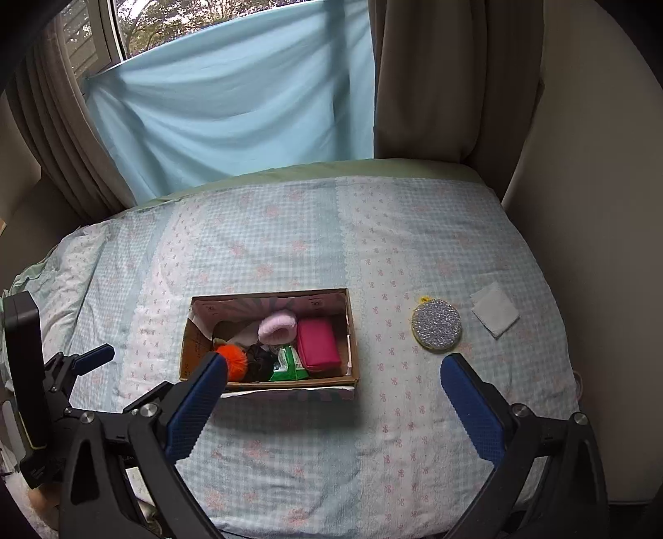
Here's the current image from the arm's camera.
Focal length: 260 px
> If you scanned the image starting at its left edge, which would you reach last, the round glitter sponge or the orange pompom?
the round glitter sponge
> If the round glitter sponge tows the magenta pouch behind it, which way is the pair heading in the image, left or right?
right
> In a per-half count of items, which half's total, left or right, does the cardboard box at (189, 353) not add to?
right
